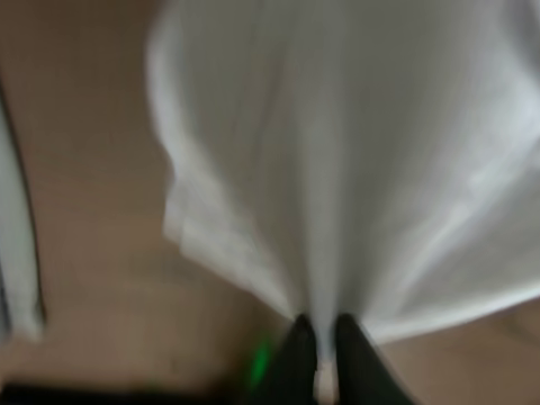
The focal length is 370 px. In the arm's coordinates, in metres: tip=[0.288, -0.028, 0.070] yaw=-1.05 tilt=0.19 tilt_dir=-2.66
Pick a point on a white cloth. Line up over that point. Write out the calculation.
White cloth: pixel (424, 146)
Where the gripper would land: (326, 165)
Offset right in the picture ≈ 0.042 m
Offset up in the picture ≈ 0.011 m
Picture right, in the arm's axes = (cos(yaw), sin(yaw)) = (cos(-1.05), sin(-1.05)) = (0.498, -0.867)
Picture up, in the arm's axes = (-sin(yaw), cos(yaw)) = (0.867, 0.498)
Move = offset right · picture right + offset up · picture up = 0.042 · (0.498, -0.867) + 0.011 · (0.867, 0.498) = (0.030, -0.031) m
Goal = tip + move = (0.288, -0.028) + (0.030, -0.031) = (0.318, -0.059) m
Distance to move = √(0.030² + (-0.031)²) = 0.043 m
Lined up already (within 0.02 m)? 0.043 ≥ 0.02, so no
